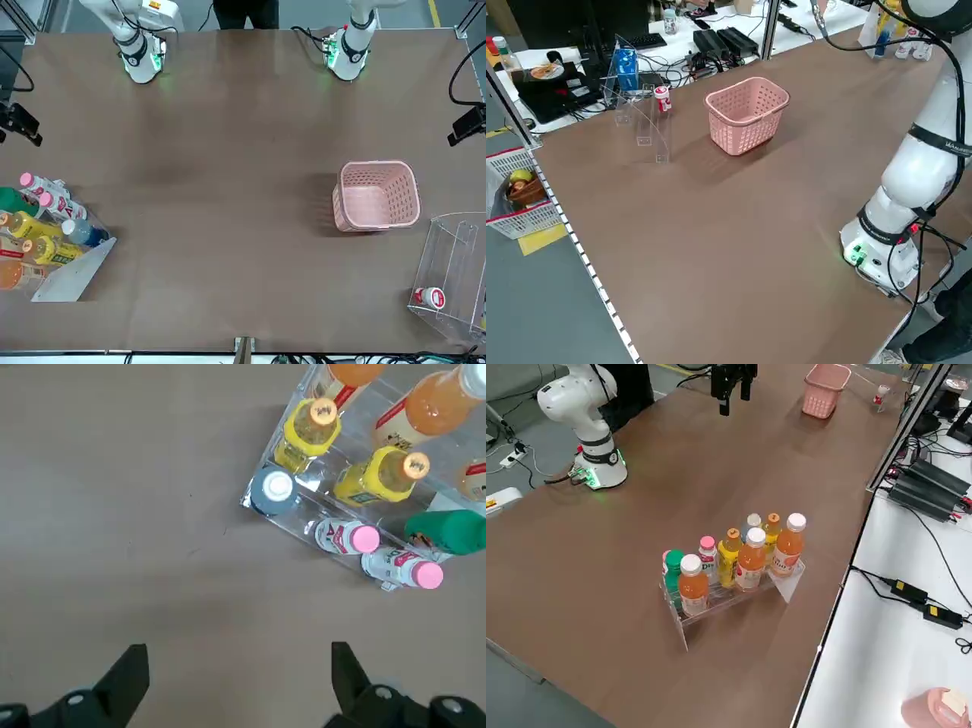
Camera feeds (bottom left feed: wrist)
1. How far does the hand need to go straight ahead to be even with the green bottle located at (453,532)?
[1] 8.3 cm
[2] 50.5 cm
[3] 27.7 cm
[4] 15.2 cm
3
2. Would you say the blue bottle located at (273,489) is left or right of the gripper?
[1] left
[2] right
2
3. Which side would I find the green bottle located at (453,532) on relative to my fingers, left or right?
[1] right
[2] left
1
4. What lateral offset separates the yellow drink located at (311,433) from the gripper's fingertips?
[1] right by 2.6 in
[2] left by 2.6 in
1
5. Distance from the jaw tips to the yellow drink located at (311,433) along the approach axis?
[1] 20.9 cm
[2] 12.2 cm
1
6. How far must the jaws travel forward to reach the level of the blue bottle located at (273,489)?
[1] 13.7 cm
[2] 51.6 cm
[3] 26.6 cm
3
